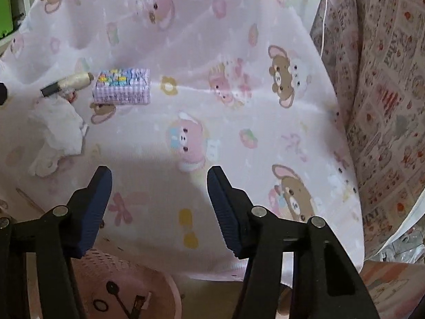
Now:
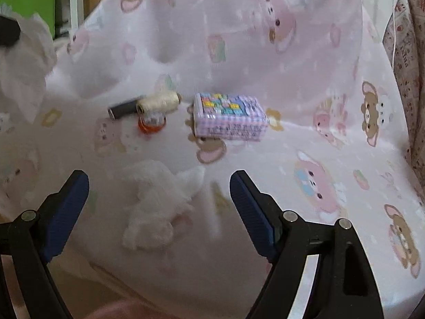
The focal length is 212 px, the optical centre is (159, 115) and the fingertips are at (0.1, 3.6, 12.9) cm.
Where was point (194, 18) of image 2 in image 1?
[95, 12]
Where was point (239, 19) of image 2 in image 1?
[126, 8]
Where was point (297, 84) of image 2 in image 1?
[186, 54]
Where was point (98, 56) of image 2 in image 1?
[32, 51]
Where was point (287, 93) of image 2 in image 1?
[178, 63]
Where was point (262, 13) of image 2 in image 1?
[143, 0]
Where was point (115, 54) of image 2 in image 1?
[45, 47]
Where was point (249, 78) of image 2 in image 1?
[141, 53]
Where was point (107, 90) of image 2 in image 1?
[42, 75]
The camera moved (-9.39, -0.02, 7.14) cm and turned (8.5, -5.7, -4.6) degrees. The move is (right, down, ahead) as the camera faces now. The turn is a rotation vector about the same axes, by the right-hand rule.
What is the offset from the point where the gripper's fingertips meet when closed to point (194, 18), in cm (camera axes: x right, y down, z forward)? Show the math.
Match in image 1: (95, 12)
Lens distortion: too large to triangulate
Depth by eye ≈ 22.6 cm
Right of the camera ≈ 4.0 cm
Down from the camera ≈ -11.3 cm
Offset = (right, down, depth) - fingertips = (4.0, -11.3, 22.6) - (0.1, 3.6, 12.9) = (3.9, -14.9, 9.7) cm
Between the fingers? no
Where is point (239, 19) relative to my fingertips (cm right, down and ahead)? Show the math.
Match in image 1: (126, 8)
Lens distortion: too large to triangulate
Depth by eye ≈ 20.1 cm
Right of the camera ≈ 8.6 cm
Down from the camera ≈ -10.4 cm
Offset = (right, down, depth) - fingertips = (8.6, -10.4, 20.1) - (0.1, 3.6, 12.9) = (8.5, -14.0, 7.2) cm
Between the fingers? no
